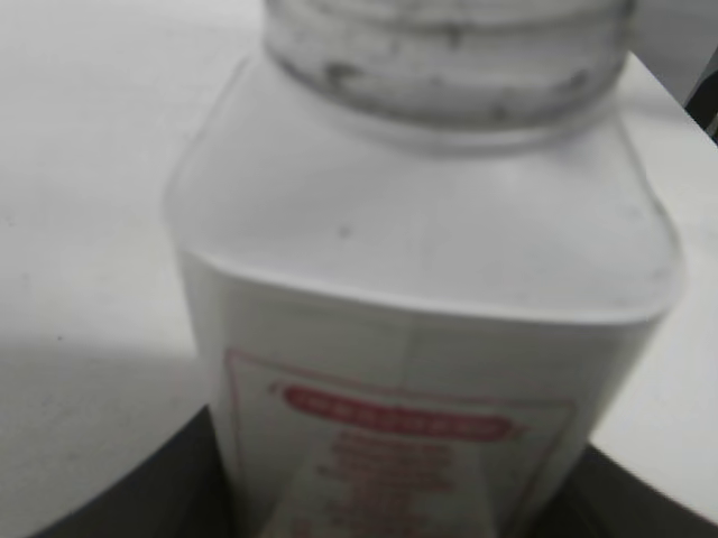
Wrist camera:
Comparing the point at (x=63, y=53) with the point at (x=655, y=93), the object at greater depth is the point at (x=655, y=93).
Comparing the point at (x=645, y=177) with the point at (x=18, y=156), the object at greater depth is the point at (x=645, y=177).
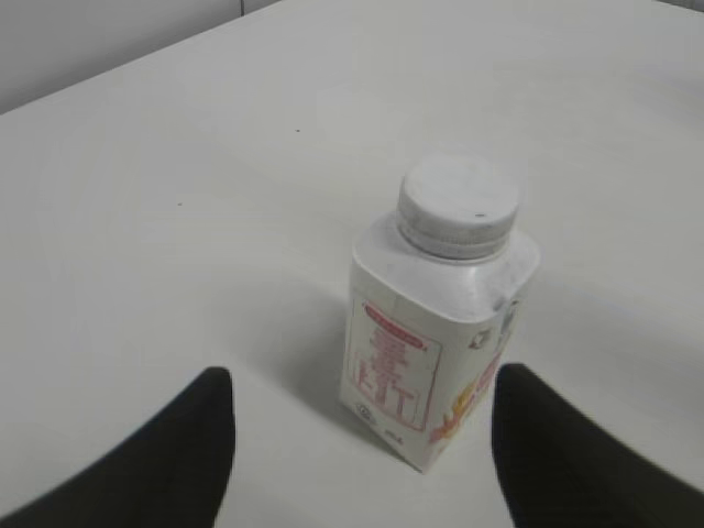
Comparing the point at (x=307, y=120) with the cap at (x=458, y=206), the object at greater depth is the point at (x=307, y=120).
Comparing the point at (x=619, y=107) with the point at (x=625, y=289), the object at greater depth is the point at (x=619, y=107).
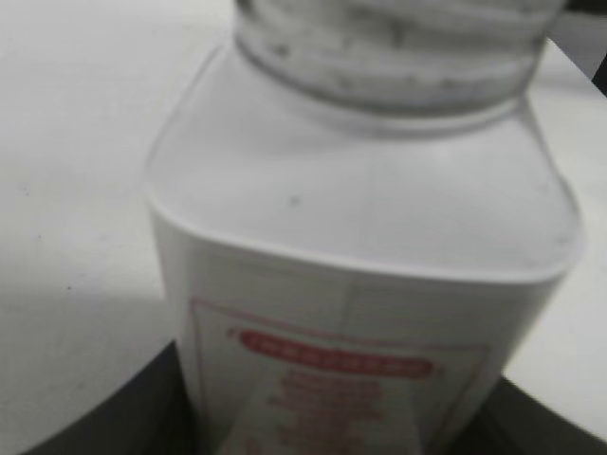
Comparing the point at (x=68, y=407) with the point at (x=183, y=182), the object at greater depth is the point at (x=183, y=182).
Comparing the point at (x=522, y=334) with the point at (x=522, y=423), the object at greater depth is the point at (x=522, y=334).
